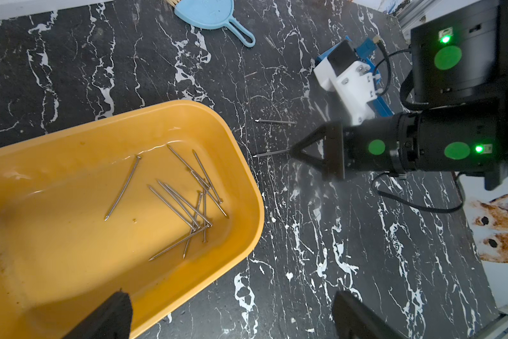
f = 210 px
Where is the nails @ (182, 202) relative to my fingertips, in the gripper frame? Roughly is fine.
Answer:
It's 61mm left, 49mm down and 157mm forward in the gripper's frame.
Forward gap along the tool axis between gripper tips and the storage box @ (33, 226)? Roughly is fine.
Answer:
101mm more.
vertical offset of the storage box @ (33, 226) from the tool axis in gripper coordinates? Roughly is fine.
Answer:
Shift 39mm down.
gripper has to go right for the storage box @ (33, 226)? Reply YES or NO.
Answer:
NO
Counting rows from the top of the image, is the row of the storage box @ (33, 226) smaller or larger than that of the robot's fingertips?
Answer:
The row number is smaller for the storage box @ (33, 226).
